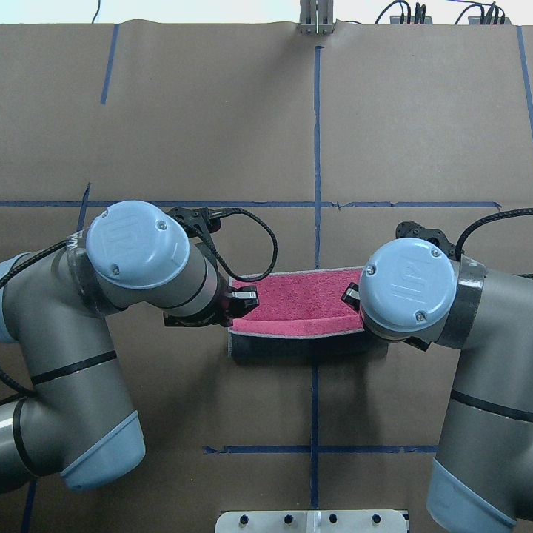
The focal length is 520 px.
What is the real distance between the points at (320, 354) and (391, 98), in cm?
50.3
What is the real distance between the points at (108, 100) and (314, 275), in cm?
52.4
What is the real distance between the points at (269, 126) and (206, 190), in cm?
16.9
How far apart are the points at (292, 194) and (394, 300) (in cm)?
52.5
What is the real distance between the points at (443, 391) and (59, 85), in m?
0.89
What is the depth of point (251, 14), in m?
1.19
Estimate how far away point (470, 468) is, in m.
0.41
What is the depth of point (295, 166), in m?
0.93
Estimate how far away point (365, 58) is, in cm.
101.6
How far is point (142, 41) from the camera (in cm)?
101.4
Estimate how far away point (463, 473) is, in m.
0.42
